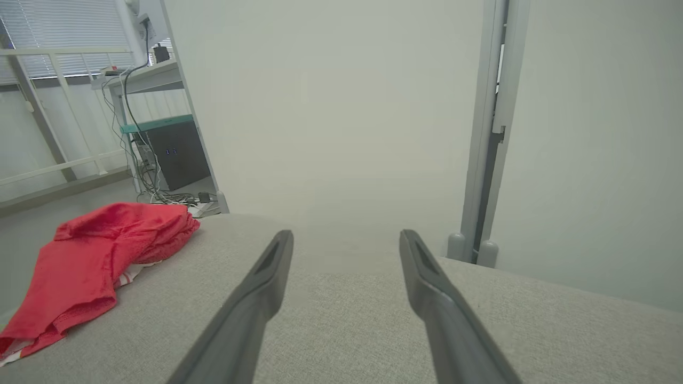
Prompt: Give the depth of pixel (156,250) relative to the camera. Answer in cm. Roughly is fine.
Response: 41 cm.

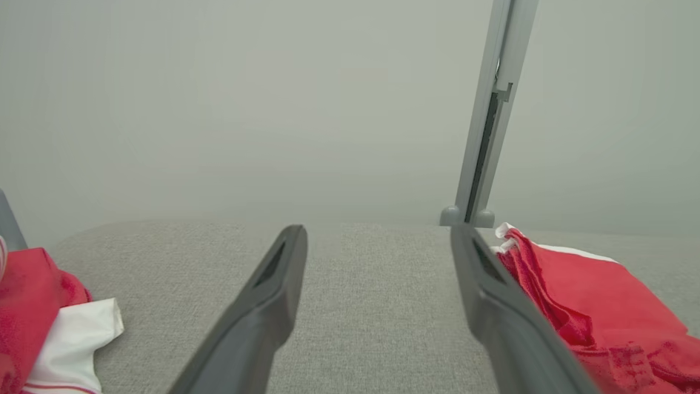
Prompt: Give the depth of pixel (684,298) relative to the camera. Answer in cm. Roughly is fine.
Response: 32 cm.

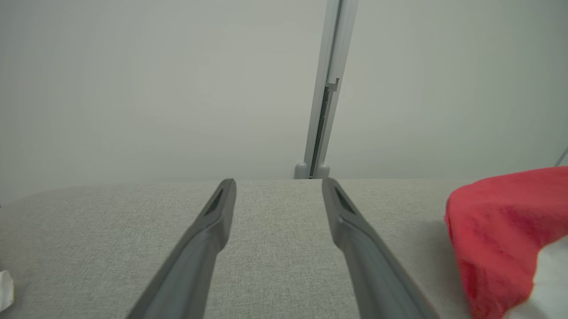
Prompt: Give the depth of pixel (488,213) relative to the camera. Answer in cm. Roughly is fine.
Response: 20 cm.

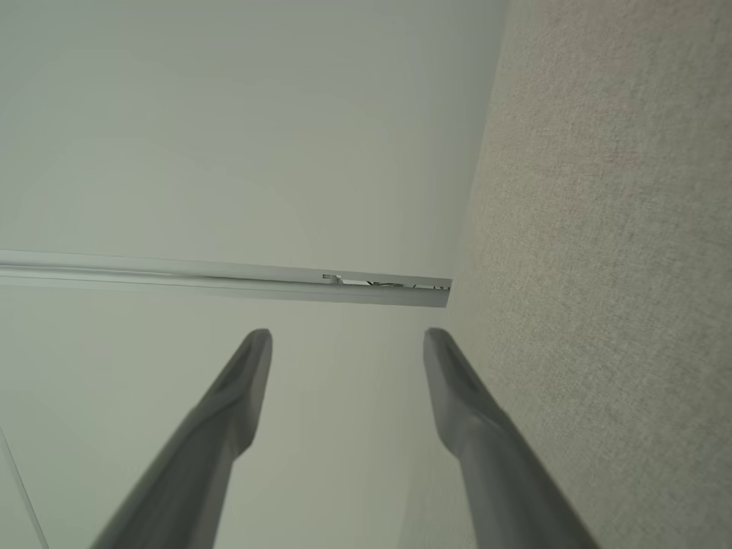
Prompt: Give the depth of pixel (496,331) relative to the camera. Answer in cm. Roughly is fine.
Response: 30 cm.

